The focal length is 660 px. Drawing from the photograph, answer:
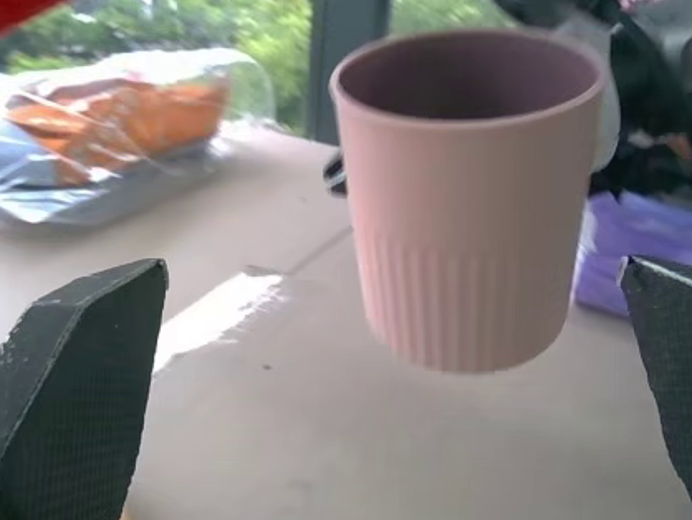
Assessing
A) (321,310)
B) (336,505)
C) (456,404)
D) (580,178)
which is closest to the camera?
(580,178)

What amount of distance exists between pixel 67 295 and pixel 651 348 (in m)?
0.08

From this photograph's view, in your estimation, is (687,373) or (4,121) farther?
(4,121)

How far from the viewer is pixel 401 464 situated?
0.29 m

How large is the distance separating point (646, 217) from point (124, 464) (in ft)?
1.28

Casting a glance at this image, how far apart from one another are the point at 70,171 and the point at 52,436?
1.469 feet

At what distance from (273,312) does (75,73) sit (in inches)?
12.20

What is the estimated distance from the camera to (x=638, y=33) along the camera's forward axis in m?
0.27

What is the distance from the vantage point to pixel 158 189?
532 mm

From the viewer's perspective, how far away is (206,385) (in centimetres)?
32.6

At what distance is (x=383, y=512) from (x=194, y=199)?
0.33 metres

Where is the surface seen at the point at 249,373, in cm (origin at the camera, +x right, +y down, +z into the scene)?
(-5.0, 5.8, 33.8)

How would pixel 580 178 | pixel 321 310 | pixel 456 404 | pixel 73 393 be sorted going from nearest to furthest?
pixel 73 393, pixel 580 178, pixel 456 404, pixel 321 310

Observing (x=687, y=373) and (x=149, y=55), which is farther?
(x=149, y=55)

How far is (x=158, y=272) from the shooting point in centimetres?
9.5

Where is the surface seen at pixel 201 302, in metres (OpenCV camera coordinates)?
(-0.088, 0.025, 0.396)

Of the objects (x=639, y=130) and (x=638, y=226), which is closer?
(x=639, y=130)

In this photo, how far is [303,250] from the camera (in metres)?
0.47

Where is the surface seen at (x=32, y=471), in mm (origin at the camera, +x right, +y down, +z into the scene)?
(-29, 20, 61)

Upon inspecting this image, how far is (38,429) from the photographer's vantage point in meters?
0.06

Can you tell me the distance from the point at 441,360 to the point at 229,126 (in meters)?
0.49

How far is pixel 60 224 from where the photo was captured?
18.40 inches

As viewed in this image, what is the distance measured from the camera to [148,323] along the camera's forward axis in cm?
8.9
